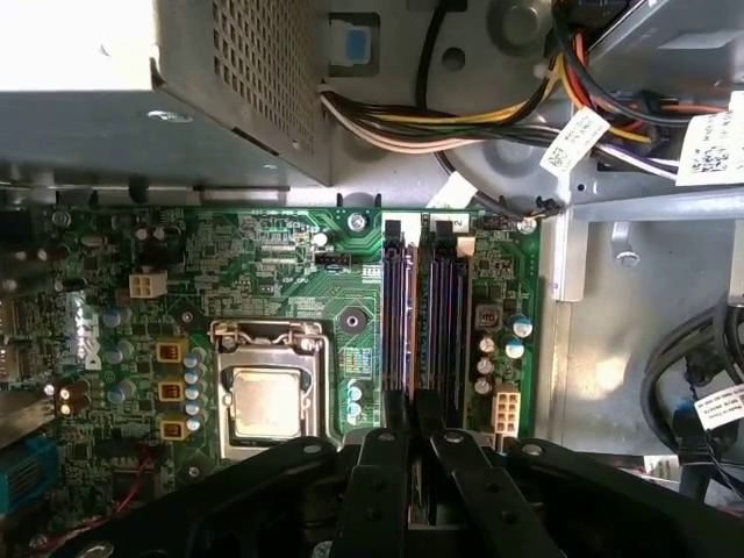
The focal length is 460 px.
To grasp the silver square processor socket, what opening width is needed?
Answer: 3.1cm.
Find the depth of the silver square processor socket.
Answer: 20.5cm.
